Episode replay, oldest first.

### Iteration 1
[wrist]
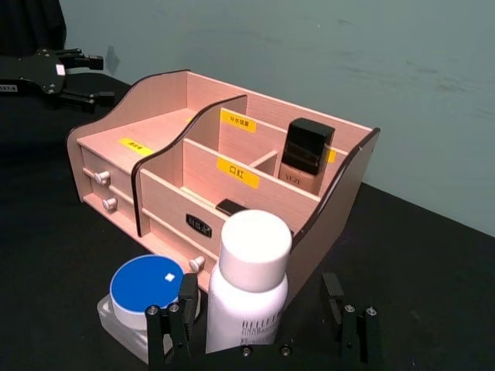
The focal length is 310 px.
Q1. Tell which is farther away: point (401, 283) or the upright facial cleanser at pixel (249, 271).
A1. point (401, 283)

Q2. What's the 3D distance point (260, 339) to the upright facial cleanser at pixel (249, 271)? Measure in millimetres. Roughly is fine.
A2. 51


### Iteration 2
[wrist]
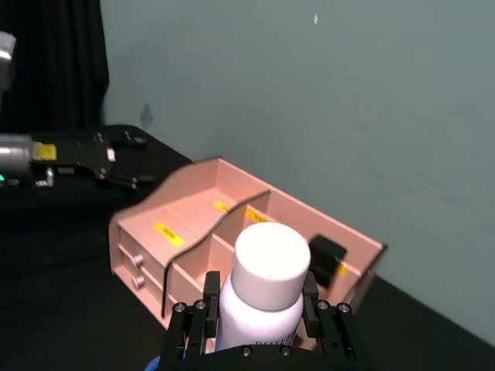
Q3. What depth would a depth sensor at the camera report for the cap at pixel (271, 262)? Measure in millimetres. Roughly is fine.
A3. 130

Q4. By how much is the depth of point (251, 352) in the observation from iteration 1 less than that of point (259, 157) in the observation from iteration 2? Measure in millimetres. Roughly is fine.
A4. 540

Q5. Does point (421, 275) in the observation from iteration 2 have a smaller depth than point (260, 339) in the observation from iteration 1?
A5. no

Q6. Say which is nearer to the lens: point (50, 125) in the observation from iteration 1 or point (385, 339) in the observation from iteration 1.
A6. point (385, 339) in the observation from iteration 1

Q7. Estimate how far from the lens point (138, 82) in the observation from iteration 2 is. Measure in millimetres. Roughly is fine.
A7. 877

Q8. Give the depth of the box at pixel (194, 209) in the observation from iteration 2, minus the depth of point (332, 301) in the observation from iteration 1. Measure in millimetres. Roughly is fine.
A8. 296

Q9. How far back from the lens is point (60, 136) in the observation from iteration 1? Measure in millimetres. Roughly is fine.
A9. 512

